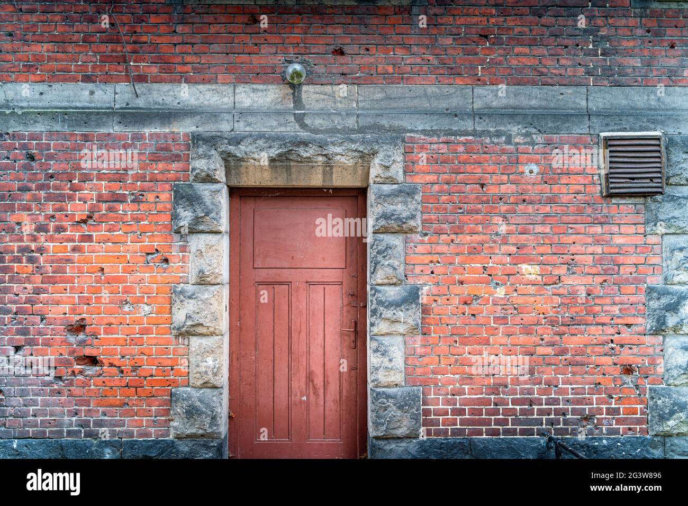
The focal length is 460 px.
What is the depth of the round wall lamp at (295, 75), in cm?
395.5
